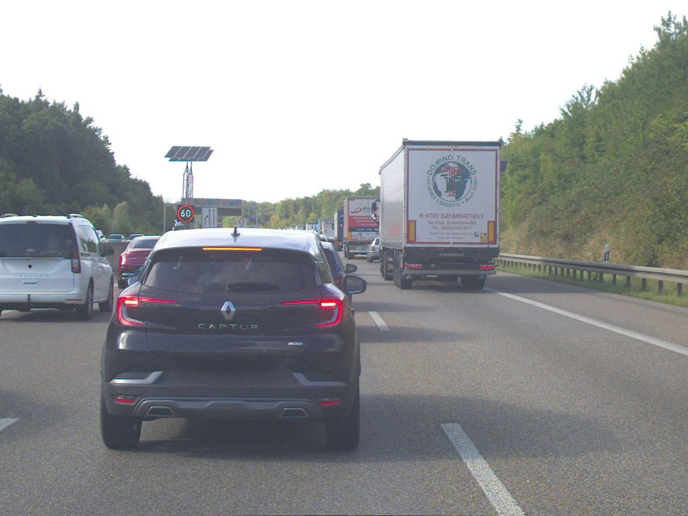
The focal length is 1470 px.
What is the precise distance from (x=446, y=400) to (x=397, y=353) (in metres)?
5.38

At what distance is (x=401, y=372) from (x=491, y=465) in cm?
669

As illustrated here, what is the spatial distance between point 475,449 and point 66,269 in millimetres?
15322

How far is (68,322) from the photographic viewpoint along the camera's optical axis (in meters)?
24.8

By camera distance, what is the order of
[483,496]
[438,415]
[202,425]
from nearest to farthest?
[483,496], [202,425], [438,415]

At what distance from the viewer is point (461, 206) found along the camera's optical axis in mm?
38609

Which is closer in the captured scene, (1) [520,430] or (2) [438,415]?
(1) [520,430]

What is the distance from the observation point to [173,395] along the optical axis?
30.9ft

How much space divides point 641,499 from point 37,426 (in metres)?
5.08

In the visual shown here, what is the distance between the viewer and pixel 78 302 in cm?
2474

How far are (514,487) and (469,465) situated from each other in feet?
2.47

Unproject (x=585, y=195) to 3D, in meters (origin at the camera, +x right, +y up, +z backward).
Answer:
(12.56, 3.24, -76.86)

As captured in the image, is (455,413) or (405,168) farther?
(405,168)

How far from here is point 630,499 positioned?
8730 millimetres

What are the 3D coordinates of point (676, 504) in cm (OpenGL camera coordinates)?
(191, -140, -846)

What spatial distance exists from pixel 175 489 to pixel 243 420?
790 mm

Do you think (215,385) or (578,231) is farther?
(578,231)

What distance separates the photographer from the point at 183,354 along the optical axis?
9397mm

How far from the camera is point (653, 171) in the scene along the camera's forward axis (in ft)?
225

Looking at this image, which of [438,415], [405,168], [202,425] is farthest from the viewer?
[405,168]

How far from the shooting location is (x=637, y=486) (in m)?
9.07

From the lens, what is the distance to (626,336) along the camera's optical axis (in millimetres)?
22386

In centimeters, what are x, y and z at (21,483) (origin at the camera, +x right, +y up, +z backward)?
(-199, -138, -910)
